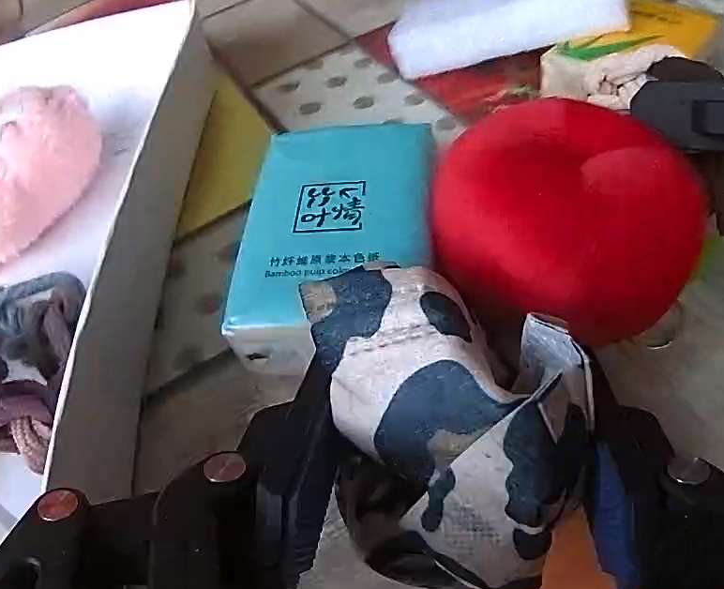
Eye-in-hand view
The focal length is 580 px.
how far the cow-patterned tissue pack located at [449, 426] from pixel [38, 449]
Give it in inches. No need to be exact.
around 4 inches
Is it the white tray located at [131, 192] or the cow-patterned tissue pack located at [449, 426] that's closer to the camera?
the cow-patterned tissue pack
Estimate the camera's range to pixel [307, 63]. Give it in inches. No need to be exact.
around 9 inches
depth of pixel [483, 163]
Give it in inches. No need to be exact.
around 5 inches
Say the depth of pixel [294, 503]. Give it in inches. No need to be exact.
around 3 inches
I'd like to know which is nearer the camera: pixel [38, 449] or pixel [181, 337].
pixel [38, 449]
